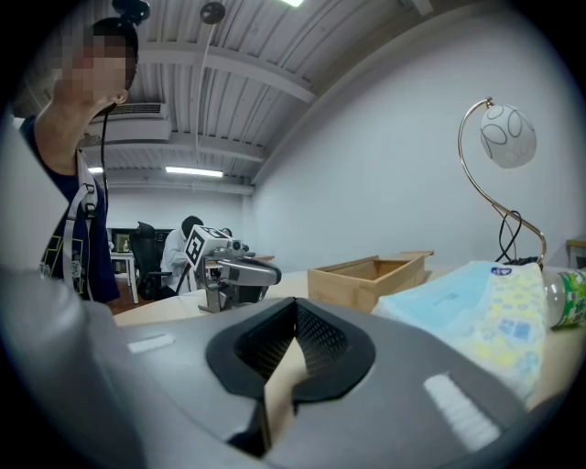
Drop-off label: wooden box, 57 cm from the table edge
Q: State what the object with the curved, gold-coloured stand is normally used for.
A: Lighting up a space
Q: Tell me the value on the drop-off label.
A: The drop-off label gives 57 cm.
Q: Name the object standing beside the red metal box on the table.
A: The box is wooden, not red metal.
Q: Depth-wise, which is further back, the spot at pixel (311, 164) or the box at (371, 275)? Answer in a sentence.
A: Of the spot at pixel (311, 164) and the box at (371, 275), the one sitting further away is the spot at pixel (311, 164).
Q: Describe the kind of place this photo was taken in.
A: An indoor office or workshop room
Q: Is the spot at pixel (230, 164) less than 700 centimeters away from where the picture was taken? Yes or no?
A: Yes.
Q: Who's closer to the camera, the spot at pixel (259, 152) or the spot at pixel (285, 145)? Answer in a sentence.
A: In the depth comparison of the spot at pixel (259, 152) and the spot at pixel (285, 145), the closer one is the spot at pixel (285, 145).
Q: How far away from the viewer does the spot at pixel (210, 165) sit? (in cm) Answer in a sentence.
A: By my estimate, the spot at pixel (210, 165) is 320 centimeters from the camera.
